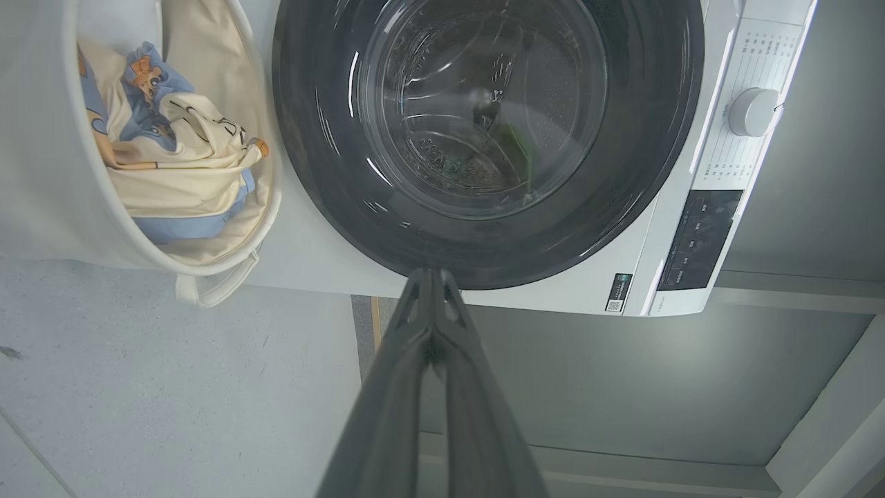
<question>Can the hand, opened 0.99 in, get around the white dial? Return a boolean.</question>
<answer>false</answer>
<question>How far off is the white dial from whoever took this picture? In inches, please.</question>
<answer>15.2 in</answer>
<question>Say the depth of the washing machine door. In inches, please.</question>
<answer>18.4 in</answer>
